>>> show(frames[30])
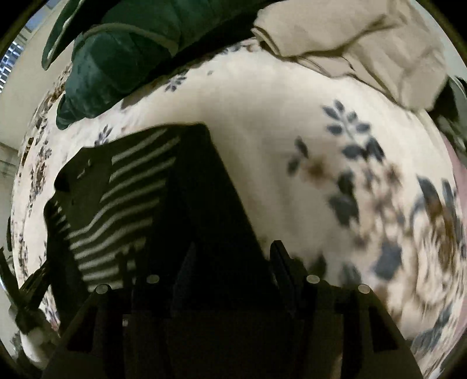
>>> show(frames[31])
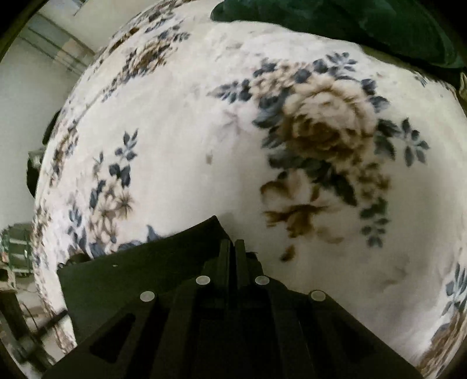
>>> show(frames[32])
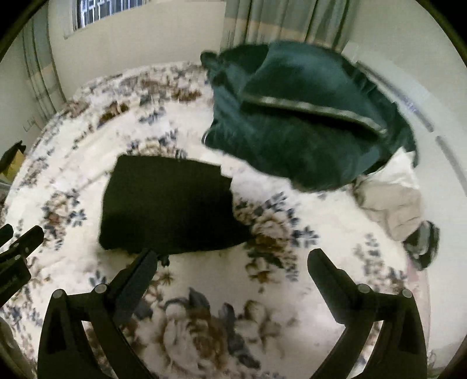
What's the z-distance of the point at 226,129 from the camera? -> Approx. 402 millimeters.
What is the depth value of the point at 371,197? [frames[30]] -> Approx. 152 millimeters.
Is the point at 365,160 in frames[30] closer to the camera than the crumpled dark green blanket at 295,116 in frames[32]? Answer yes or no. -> Yes.
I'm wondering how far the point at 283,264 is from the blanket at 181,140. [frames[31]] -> Approx. 169 millimeters.
